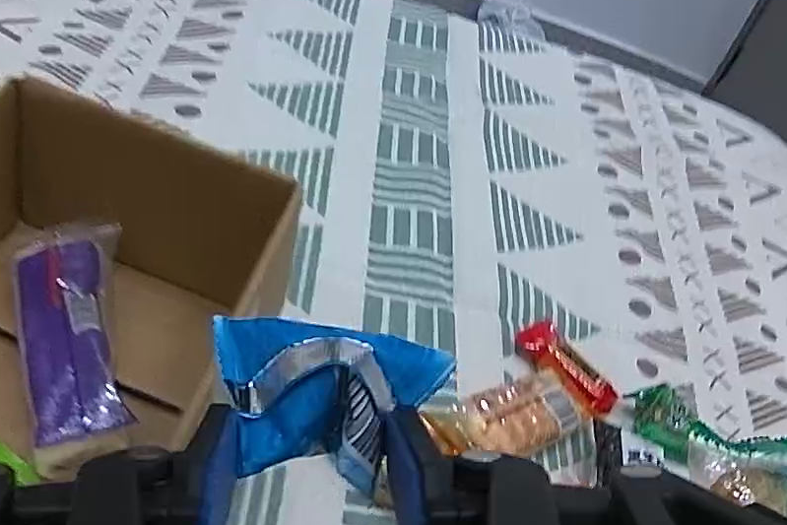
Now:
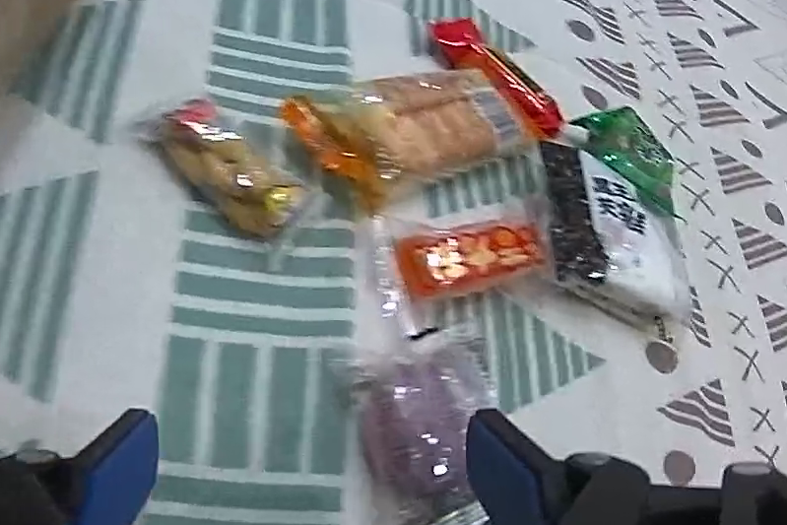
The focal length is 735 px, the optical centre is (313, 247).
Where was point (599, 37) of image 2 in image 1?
[655, 311]
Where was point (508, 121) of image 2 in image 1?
[570, 411]
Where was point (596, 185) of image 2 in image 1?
[630, 456]
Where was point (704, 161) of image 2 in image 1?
[739, 404]
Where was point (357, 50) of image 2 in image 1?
[461, 361]
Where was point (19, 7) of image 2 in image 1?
hidden
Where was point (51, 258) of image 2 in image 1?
[259, 524]
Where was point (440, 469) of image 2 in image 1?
out of view
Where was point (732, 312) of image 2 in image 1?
out of view
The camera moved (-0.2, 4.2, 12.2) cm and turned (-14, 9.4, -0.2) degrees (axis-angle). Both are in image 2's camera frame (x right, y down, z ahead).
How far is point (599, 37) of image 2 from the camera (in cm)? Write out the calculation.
Match in image 1: (655, 311)
Lens distortion: too large to triangulate
Depth by eye ≈ 37.0 cm
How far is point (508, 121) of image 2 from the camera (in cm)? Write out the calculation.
Match in image 1: (570, 411)
Lens distortion: too large to triangulate
Depth by eye ≈ 27.4 cm
